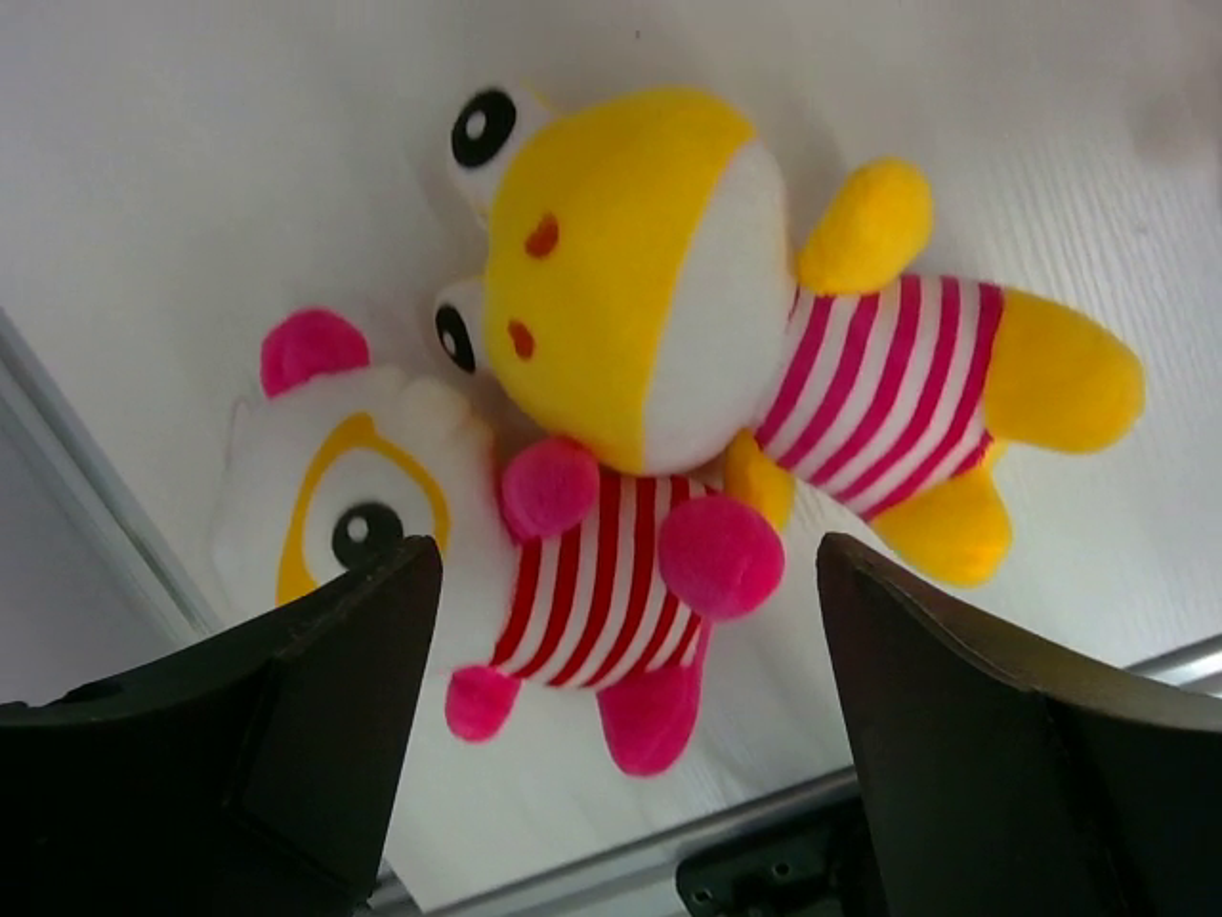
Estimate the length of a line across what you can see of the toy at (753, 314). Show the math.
Physical size ≈ 17.9 cm
Edges: (487, 220), (1114, 441)
Size in pixels = √((1114 - 487)² + (441 - 220)²) = 665 px
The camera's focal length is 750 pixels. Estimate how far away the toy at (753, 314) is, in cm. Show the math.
Distance from the camera = focal length · physical size / size in pixels = 750 · 17.9 / 665 = 20.2 cm
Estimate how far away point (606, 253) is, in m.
0.189
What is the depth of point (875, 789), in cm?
11.5
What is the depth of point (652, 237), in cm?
18.8
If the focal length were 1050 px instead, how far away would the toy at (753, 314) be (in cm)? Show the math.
Distance from the camera = focal length · physical size / size in pixels = 1050 · 17.9 / 665 = 28.3 cm
